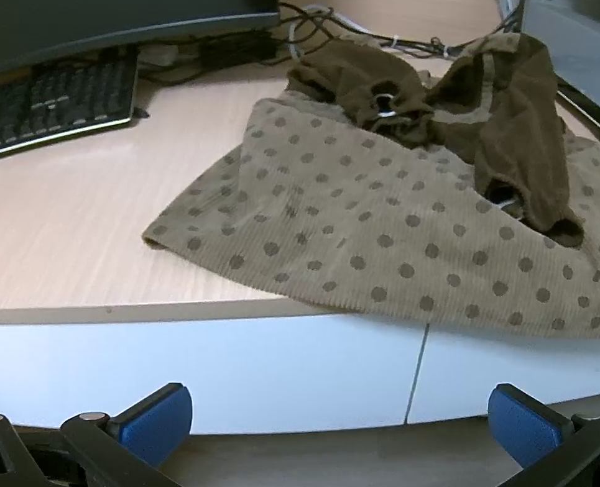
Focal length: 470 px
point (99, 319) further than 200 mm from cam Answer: yes
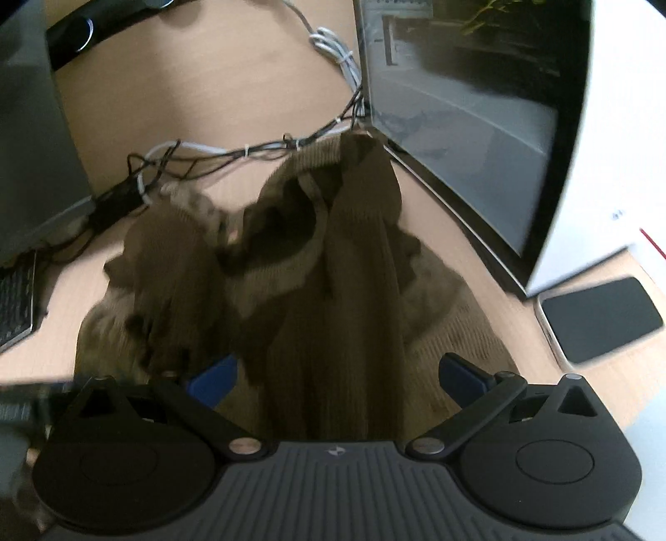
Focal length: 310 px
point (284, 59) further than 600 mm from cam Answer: no
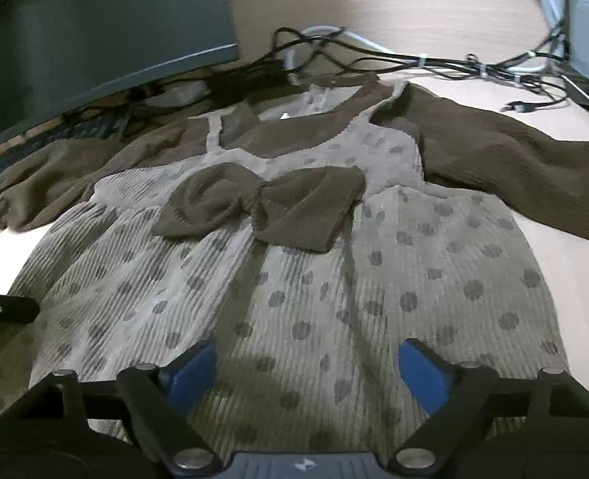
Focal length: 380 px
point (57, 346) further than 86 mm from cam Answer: yes
